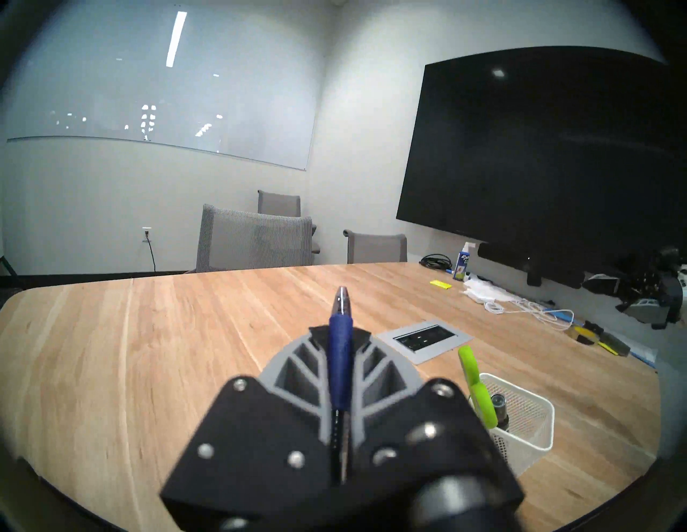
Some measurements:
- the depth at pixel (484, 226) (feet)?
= 3.9
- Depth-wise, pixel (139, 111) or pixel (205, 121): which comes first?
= pixel (139, 111)
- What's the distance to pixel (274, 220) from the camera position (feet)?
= 3.5
